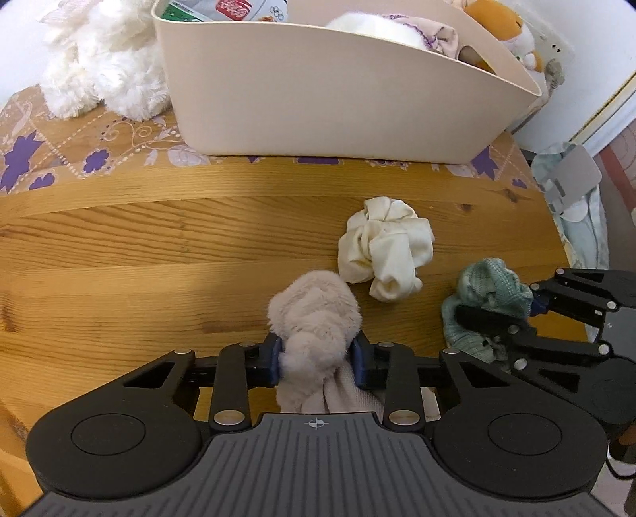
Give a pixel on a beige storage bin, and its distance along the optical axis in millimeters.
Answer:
(318, 88), 148 millimeters

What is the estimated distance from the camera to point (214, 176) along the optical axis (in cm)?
20.7

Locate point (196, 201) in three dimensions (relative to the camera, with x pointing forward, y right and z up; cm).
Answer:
(19.8, -8.7, 4.3)

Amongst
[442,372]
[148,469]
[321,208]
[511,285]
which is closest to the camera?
[148,469]

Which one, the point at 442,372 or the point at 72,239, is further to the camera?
the point at 72,239

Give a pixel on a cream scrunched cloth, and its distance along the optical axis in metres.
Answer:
(383, 249), 0.162 metres

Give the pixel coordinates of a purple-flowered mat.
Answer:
(59, 151)

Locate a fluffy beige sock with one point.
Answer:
[314,314]

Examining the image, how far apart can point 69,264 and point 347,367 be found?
0.673 ft

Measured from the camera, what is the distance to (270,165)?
0.22 m

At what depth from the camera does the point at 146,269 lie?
17.8 cm

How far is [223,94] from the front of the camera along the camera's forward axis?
0.14m

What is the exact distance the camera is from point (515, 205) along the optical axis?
27.0 cm

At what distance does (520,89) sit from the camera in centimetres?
13.9

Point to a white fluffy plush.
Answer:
(99, 68)

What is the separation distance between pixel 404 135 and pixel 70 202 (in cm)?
26.5

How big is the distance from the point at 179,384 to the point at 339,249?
5.42 inches

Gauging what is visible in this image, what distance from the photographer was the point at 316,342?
4.43 inches

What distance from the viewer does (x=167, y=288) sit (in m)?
0.18

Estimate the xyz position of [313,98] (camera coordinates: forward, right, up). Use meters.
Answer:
(0.157, -0.002, 0.097)

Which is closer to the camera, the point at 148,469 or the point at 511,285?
the point at 148,469

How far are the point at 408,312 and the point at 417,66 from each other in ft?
0.52
